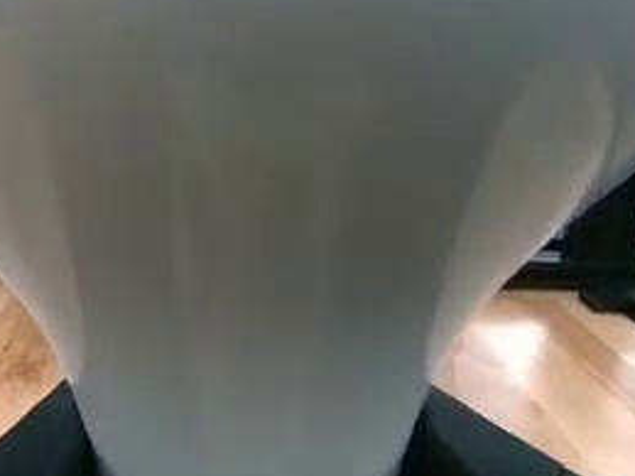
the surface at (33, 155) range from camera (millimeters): 59
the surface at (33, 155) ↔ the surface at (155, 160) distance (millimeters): 10
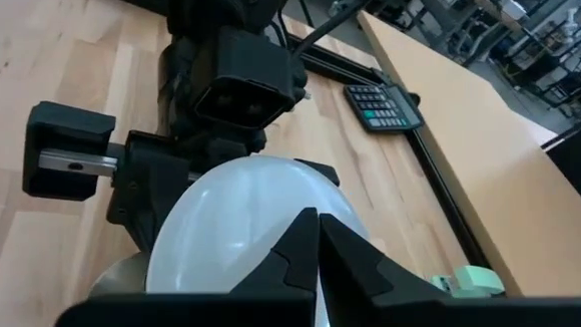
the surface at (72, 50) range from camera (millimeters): 366
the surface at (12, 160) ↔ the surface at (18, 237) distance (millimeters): 70
